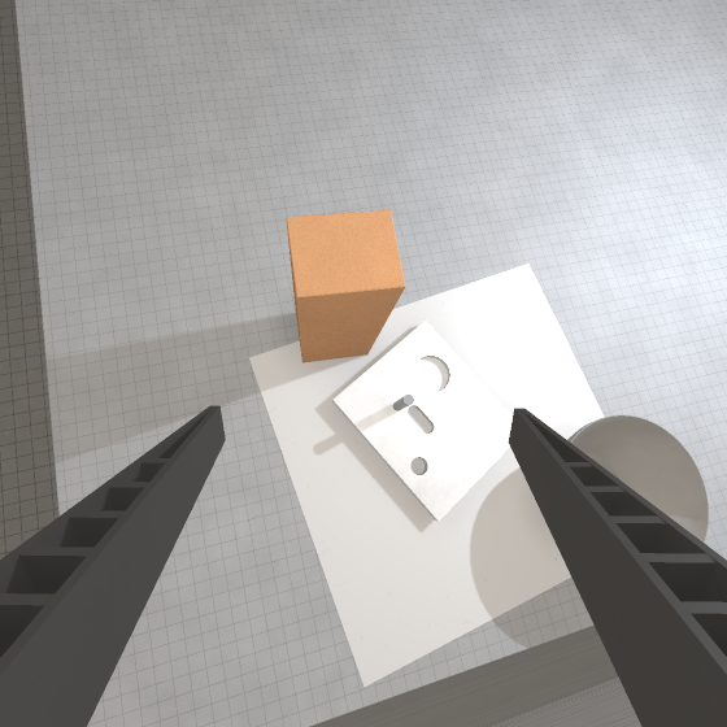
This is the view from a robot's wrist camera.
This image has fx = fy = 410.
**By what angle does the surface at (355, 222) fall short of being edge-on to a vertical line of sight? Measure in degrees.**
90

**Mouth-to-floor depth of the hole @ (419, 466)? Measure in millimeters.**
14

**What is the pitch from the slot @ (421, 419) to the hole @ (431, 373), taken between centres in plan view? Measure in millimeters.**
62

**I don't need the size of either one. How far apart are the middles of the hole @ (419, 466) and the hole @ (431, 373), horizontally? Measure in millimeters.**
119

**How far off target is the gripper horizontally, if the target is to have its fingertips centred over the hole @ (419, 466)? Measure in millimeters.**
119

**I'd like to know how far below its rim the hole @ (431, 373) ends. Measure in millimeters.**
10

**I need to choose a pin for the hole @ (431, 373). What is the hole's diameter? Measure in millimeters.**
50

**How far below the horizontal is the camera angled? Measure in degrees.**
75

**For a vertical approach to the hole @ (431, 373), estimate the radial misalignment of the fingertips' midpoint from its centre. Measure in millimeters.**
168

